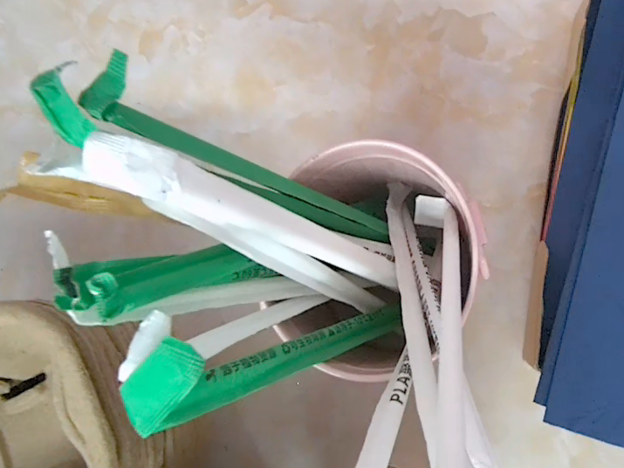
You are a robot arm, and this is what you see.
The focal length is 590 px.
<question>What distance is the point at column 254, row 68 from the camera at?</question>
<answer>39.2 cm.</answer>
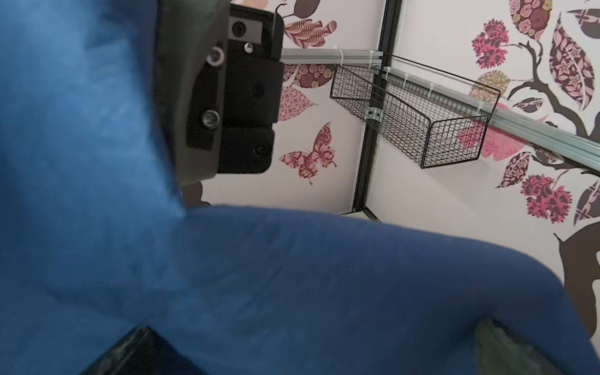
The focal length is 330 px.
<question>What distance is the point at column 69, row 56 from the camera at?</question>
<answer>7.2 cm.</answer>
